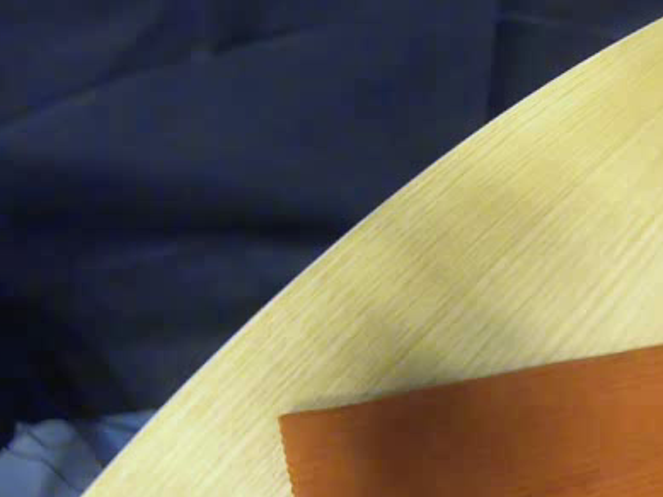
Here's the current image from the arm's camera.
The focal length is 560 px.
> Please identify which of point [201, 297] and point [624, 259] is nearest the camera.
Point [624, 259].
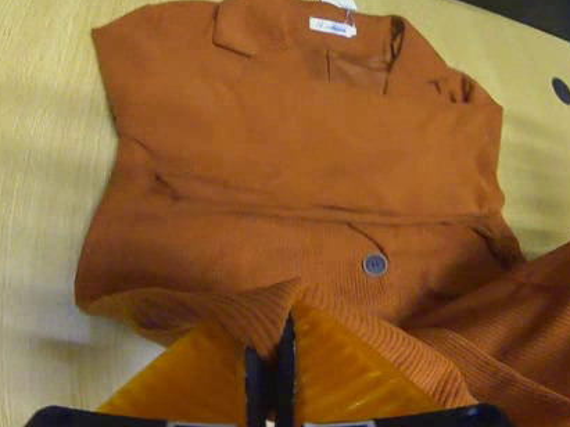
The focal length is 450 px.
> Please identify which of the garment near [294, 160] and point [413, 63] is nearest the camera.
The garment near [294, 160].
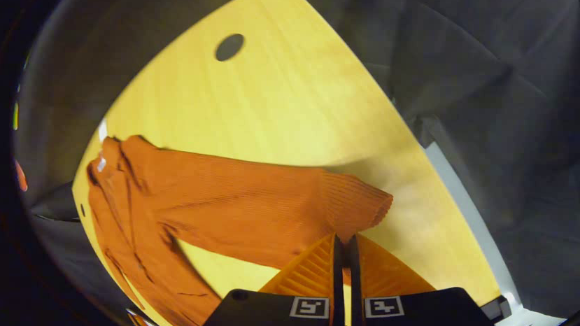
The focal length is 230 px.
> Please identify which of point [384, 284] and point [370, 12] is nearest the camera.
Point [384, 284].
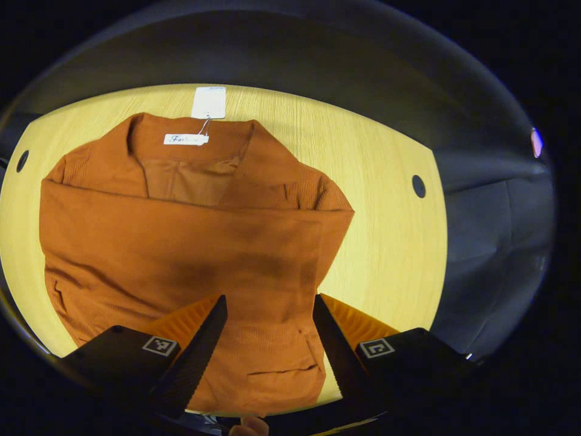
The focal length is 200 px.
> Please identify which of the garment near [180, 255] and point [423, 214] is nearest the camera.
The garment near [180, 255].
